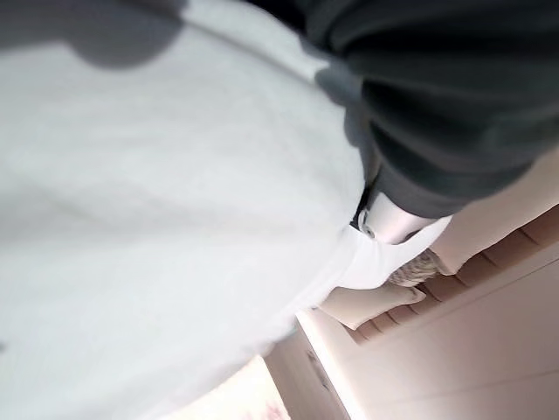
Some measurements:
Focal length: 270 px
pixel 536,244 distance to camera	95cm
